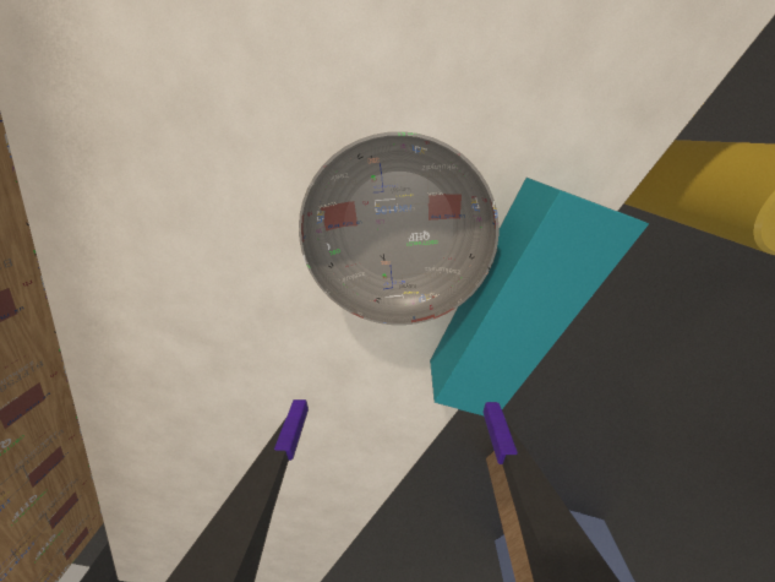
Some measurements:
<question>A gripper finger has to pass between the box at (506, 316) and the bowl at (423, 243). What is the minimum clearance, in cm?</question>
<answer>0.7 centimeters</answer>
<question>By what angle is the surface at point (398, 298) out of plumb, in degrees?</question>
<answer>46°</answer>
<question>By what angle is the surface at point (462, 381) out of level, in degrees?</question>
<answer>0°</answer>
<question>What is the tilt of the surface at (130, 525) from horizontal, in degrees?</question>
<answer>0°</answer>
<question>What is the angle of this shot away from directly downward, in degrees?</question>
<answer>30°</answer>
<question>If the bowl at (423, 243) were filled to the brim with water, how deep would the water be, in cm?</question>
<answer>4.2 centimeters</answer>
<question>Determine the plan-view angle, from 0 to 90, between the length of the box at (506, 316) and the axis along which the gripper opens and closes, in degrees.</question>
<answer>72°</answer>
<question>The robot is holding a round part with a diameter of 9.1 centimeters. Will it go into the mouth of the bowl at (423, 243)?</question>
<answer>yes</answer>
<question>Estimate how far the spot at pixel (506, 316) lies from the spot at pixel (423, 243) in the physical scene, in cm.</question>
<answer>10.7 centimeters</answer>
